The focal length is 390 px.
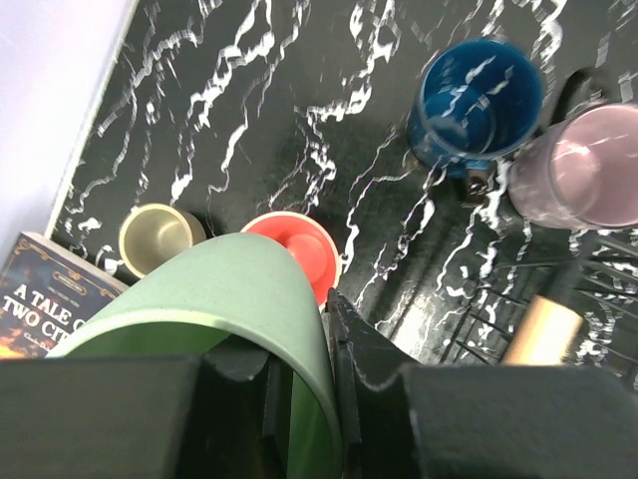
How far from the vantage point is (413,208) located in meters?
0.365

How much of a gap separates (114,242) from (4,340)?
0.142 metres

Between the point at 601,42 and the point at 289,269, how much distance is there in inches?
15.54

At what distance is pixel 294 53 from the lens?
0.373 meters

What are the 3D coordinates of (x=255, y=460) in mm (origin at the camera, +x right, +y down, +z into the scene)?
(-12, 39, 69)

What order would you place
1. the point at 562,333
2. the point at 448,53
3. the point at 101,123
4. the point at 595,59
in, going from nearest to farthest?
the point at 562,333, the point at 448,53, the point at 595,59, the point at 101,123

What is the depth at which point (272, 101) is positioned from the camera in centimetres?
37.5

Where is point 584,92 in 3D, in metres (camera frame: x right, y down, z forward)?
(0.241, -0.138, 0.351)

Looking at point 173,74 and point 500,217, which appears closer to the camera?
point 500,217

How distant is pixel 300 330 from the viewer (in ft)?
0.310

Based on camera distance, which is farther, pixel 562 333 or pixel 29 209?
pixel 29 209

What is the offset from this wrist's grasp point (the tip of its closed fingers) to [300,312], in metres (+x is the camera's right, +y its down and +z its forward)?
(-0.003, -0.001, -0.046)

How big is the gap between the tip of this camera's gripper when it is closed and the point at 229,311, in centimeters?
6.8

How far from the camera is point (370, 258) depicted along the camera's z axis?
369 millimetres

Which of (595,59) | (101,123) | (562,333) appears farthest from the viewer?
(101,123)

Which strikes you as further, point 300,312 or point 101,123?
point 101,123

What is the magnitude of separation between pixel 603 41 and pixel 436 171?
18.9 cm

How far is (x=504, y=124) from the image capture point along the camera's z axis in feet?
1.060

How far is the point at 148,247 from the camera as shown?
1.183 feet

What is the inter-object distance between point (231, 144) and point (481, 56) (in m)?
0.231

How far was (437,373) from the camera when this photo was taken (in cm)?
3.6

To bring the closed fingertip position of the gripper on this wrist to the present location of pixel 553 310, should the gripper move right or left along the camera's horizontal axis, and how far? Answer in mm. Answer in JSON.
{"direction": "right", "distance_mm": 104}

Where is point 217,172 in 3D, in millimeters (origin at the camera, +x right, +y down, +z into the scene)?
(-101, -69, 380)

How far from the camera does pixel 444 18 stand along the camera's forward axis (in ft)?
1.183

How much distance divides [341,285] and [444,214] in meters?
0.117

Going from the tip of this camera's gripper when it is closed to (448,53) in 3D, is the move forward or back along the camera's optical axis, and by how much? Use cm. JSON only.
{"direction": "forward", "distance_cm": 13.3}

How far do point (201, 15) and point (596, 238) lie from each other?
431mm
